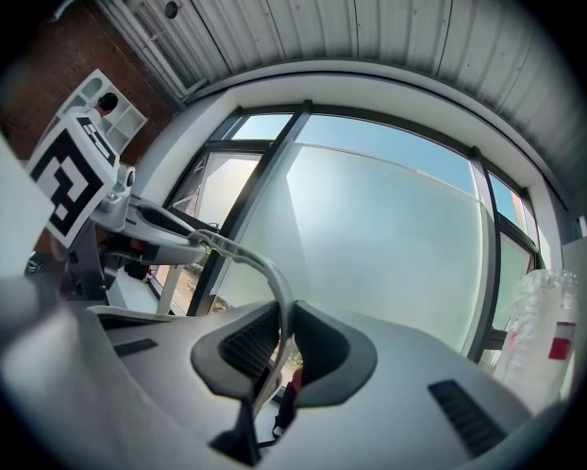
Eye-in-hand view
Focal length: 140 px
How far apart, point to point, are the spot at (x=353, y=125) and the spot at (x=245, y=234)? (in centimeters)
Approx. 127.0 cm
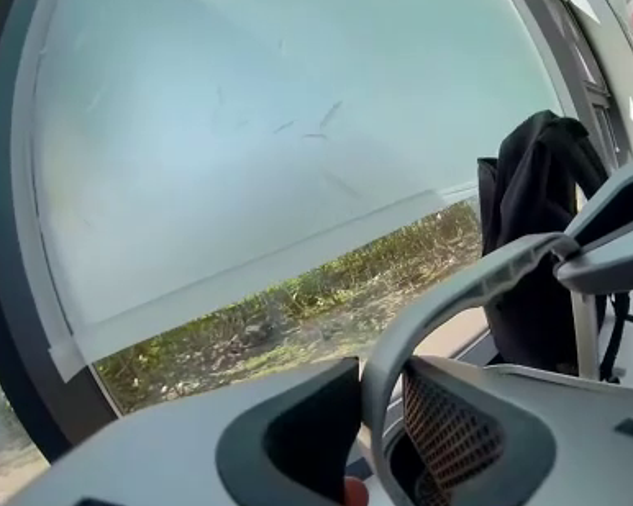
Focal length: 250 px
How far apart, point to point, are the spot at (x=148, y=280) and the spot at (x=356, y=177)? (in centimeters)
Approx. 35.7 cm
